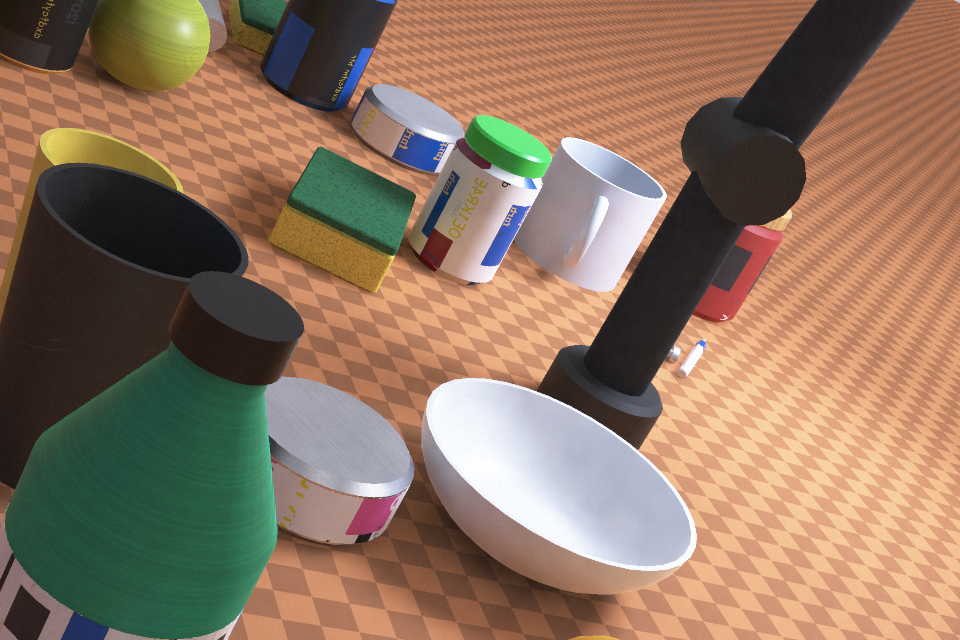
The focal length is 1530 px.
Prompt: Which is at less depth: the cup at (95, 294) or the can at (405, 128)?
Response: The cup.

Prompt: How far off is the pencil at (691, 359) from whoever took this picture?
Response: Around 1061 mm.

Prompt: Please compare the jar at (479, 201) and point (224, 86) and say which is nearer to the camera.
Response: The jar at (479, 201) is nearer the lens.

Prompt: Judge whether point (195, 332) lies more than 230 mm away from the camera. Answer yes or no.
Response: Yes

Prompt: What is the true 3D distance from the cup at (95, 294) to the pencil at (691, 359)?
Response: Close to 588 mm.

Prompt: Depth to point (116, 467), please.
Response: The depth is 365 mm.

